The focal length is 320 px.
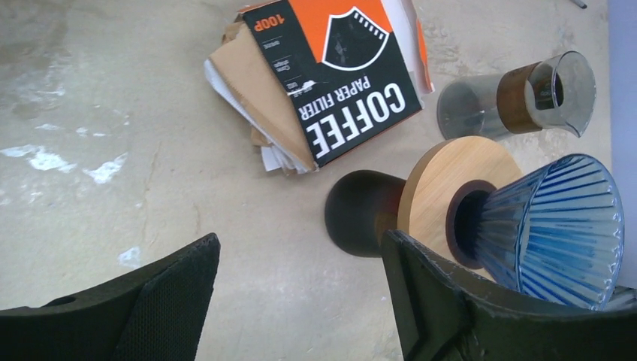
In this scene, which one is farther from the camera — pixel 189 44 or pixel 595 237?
pixel 189 44

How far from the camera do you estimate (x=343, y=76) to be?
0.901ft

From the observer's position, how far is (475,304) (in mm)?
68

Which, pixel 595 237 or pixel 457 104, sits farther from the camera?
pixel 457 104

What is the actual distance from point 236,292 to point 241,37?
8.30 inches

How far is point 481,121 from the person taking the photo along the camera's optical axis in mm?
353

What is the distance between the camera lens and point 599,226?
0.184 metres

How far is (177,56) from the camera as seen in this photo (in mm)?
264

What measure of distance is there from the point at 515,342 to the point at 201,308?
10.6 centimetres

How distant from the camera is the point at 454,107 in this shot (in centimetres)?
37.5

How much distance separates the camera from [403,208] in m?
0.199

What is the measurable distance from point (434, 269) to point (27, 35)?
0.298 metres

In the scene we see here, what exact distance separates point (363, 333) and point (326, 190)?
0.528ft

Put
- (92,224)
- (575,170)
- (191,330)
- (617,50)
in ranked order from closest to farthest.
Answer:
(191,330)
(575,170)
(92,224)
(617,50)

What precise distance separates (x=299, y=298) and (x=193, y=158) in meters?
0.164

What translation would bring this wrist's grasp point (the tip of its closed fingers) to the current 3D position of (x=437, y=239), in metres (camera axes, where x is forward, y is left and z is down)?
(0.053, -0.079, 0.011)

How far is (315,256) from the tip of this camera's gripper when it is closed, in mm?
179

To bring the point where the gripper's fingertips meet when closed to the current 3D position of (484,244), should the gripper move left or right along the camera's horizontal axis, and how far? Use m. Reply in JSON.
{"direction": "right", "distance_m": 0.100}

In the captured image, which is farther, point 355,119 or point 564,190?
point 355,119

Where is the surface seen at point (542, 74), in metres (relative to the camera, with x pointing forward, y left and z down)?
(0.298, -0.204, -0.102)

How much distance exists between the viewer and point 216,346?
0.915ft

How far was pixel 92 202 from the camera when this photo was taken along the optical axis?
238 mm

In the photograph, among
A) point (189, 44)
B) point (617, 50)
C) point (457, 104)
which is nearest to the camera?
point (189, 44)

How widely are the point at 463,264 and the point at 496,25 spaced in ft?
1.270

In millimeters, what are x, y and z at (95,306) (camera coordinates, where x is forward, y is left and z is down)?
(67, 48, 26)

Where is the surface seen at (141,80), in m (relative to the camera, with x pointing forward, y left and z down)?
(0.253, 0.144, -0.081)

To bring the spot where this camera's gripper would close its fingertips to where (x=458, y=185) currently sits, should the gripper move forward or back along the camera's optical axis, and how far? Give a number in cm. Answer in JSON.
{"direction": "forward", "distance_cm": 6.1}
